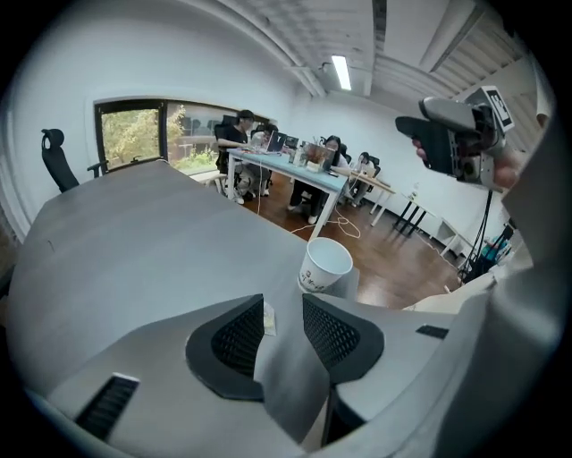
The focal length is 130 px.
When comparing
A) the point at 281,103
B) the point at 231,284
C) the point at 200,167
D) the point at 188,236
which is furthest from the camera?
the point at 281,103

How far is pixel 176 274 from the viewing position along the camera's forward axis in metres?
0.19

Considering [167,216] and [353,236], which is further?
[353,236]

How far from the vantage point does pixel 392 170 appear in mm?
2896

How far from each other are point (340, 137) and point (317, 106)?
1.16 meters

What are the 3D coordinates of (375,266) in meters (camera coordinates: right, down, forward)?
(1.169, 0.498, 1.455)

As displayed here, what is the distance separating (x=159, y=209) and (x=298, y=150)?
106.1cm

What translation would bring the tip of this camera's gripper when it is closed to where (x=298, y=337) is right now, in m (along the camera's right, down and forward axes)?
(0.016, 0.106, 0.050)

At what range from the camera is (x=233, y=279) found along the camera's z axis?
0.21 meters

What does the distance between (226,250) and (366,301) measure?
1.36m

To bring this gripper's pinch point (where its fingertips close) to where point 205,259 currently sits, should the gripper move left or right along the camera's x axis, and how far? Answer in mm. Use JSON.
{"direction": "left", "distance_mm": 153}

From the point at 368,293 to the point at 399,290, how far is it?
53.7 cm

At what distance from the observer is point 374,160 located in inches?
109.63

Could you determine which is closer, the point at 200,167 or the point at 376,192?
the point at 200,167

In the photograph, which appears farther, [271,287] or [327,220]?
[327,220]

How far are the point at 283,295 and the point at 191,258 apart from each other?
0.18 m

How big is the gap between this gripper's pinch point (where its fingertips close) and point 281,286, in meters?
0.13

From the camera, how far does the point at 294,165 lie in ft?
3.68

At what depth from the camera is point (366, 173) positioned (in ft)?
7.40

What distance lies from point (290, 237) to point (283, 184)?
2647 millimetres

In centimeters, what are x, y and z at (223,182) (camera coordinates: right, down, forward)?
(-76.7, -57.1, 164.1)

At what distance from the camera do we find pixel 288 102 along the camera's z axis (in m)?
2.89

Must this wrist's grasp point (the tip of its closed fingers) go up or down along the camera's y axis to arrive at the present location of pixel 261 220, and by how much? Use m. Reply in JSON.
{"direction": "up", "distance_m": 0.070}

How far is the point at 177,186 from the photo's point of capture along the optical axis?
1.387 feet

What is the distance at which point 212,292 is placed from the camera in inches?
7.34

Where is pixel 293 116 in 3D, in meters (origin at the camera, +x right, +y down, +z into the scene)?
(0.341, -3.351, 3.435)

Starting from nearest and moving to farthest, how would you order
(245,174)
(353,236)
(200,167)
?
(245,174), (353,236), (200,167)
